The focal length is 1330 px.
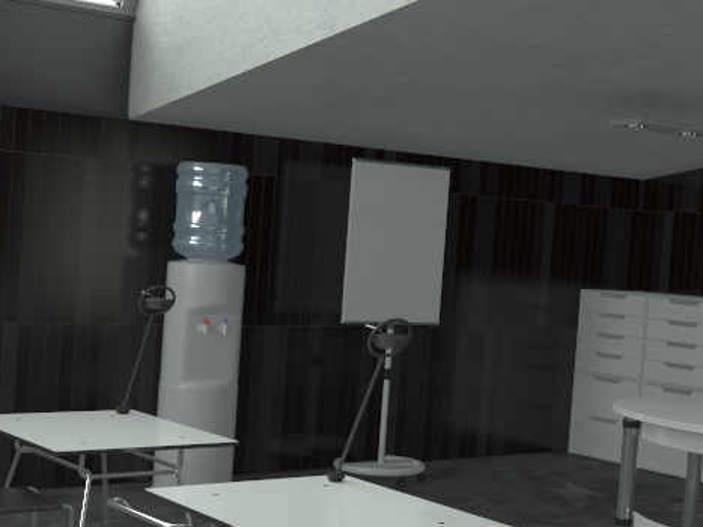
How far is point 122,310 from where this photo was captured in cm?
741

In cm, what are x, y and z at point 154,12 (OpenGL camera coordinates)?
(-102, 131, -719)

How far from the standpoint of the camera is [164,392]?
7.25 meters

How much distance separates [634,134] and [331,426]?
2569mm

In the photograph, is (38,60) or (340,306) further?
(340,306)

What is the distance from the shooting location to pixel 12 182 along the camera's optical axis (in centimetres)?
704

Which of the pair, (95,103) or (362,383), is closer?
(95,103)

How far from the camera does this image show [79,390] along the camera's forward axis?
730cm

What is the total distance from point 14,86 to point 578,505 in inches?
148

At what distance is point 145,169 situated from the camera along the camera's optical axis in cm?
744

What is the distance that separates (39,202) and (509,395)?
350 cm

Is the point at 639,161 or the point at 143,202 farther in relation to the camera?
the point at 639,161

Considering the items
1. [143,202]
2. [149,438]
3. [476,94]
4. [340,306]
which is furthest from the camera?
[340,306]

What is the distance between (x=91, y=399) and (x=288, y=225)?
1529 mm

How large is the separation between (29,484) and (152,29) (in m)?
2.46

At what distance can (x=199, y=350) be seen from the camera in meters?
7.21

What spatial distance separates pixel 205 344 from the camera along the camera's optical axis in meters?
7.23

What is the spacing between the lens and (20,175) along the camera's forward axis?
23.2 feet

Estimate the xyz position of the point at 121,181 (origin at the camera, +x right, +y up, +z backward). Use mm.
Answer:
(-1222, 437, -7363)

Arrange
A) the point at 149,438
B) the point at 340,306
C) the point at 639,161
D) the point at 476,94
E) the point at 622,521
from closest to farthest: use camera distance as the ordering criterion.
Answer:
the point at 149,438
the point at 622,521
the point at 476,94
the point at 340,306
the point at 639,161

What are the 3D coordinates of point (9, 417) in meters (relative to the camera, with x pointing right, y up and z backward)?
(-1.31, -0.60, -5.32)

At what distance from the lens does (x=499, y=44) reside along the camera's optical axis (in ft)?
19.5

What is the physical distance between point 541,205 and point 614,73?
2659 millimetres
